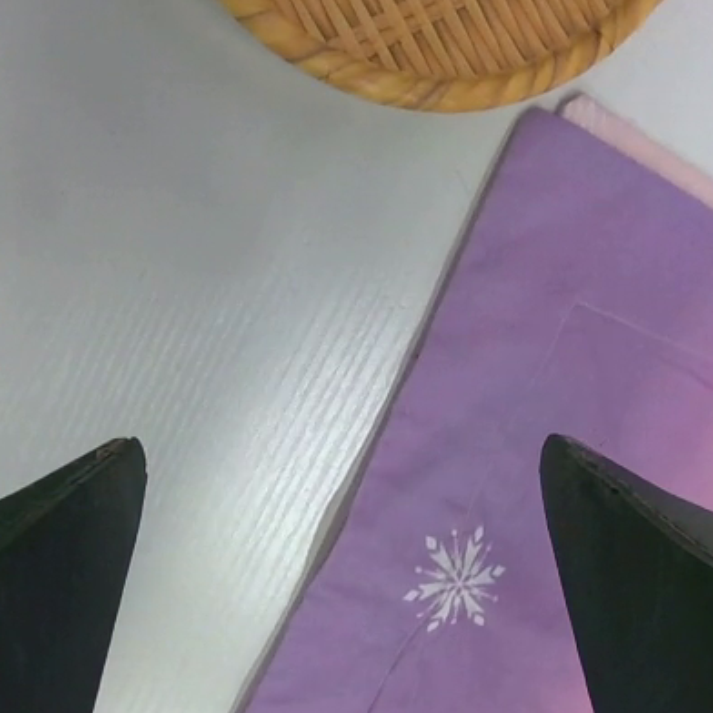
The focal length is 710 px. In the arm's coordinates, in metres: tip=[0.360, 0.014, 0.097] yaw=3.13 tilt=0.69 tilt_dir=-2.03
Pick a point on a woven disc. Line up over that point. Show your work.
Woven disc: at (448, 19)
Where the gripper would land: (257, 365)
Gap right in the picture ≈ 0.054 m
Gap up in the picture ≈ 0.099 m
Picture right, in the arm's axes = (cos(yaw), sin(yaw)) = (cos(3.13), sin(3.13)) = (-1.000, 0.012)
Picture up, in the arm's axes = (-sin(yaw), cos(yaw)) = (-0.012, -1.000)
Move = gap right · picture right + gap up · picture up = 0.054 · (-1.000, 0.012) + 0.099 · (-0.012, -1.000) = (-0.055, -0.098) m
Target = tip + move = (0.360, 0.014) + (-0.055, -0.098) = (0.305, -0.084) m
Length of the move = √((-0.055)² + (-0.098)²) = 0.112 m
Already lined up (within 0.02 m)? 0.112 ≥ 0.02, so no
